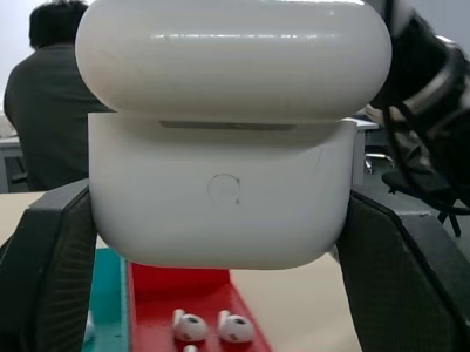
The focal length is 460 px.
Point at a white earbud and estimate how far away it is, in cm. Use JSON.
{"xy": [235, 329], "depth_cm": 28.6}
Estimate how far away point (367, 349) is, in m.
0.080
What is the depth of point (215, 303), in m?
0.336
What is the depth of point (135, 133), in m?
0.087
